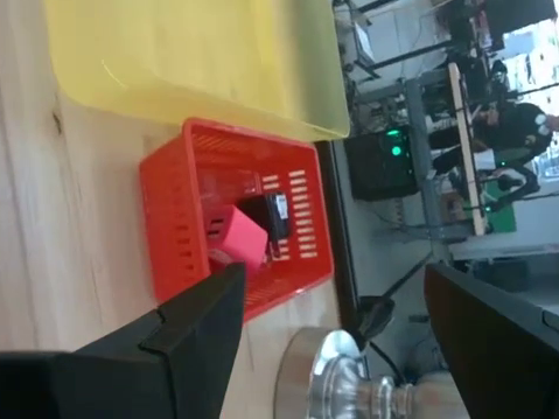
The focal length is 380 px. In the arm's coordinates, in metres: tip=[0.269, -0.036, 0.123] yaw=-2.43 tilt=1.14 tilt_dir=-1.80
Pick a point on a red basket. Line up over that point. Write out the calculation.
Red basket: pixel (242, 243)
Where the gripper would land: (56, 279)
Gap right in the picture: about 0.099 m
Gap up in the picture: about 0.026 m
Picture right, in the arm's axes = (cos(yaw), sin(yaw)) = (cos(-2.43), sin(-2.43)) = (-0.757, -0.653)
Picture up, in the arm's axes = (-sin(yaw), cos(yaw)) = (0.653, -0.757)
Move = gap right * picture right + gap up * picture up = 0.099 * (-0.757, -0.653) + 0.026 * (0.653, -0.757) = (-0.058, -0.084) m
New position = tip + move = (0.269, -0.036) + (-0.058, -0.084) = (0.211, -0.120) m
Distance to move = sqrt((-0.058)^2 + (-0.084)^2) = 0.102 m
Lined up already (within 0.02 m)? 0.102 >= 0.02, so no
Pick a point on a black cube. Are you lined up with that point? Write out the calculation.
Black cube: pixel (275, 215)
Where the gripper would land: (56, 279)
Gap right in the picture: about 0.144 m
Gap up in the picture: about 0.053 m
Picture right, in the arm's axes = (cos(yaw), sin(yaw)) = (cos(-2.43), sin(-2.43)) = (-0.757, -0.653)
Picture up, in the arm's axes = (-sin(yaw), cos(yaw)) = (0.653, -0.757)
Move = gap right * picture right + gap up * picture up = 0.144 * (-0.757, -0.653) + 0.053 * (0.653, -0.757) = (-0.074, -0.134) m
New position = tip + move = (0.269, -0.036) + (-0.074, -0.134) = (0.195, -0.170) m
Distance to move = sqrt((-0.074)^2 + (-0.134)^2) = 0.153 m
Lined up (within 0.02 m)? 0.153 >= 0.02, so no
